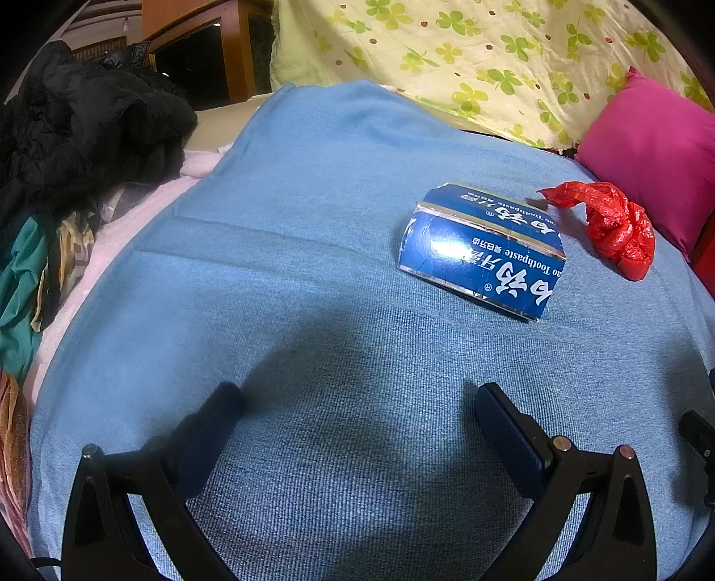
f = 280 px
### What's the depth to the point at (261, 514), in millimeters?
Roughly 76mm from the viewpoint.

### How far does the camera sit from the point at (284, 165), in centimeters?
That's 29.0cm.

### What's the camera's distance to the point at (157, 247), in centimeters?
Roughly 19.1cm from the viewpoint.

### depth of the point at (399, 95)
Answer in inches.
Depth: 15.5in.

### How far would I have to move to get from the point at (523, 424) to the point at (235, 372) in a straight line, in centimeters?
It's about 12.0cm.

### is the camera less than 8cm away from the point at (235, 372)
No

